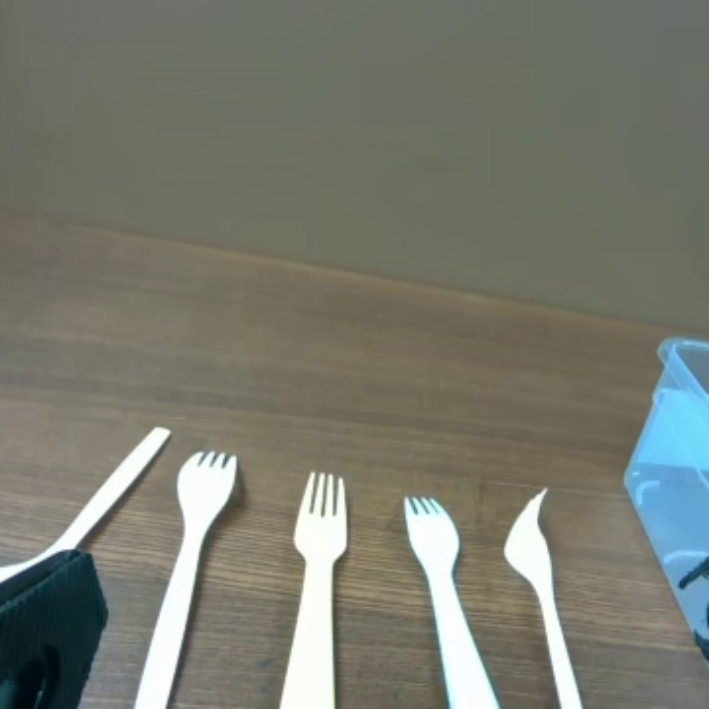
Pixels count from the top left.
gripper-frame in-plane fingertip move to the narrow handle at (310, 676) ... 3.9cm left and 15.8cm down.
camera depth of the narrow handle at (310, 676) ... 25.8cm.
